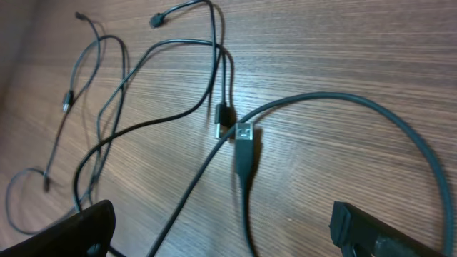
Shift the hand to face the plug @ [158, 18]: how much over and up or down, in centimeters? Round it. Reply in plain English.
8 centimetres to the left and 7 centimetres up in the gripper's own frame.
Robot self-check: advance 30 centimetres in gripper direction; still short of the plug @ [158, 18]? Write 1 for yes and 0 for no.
0
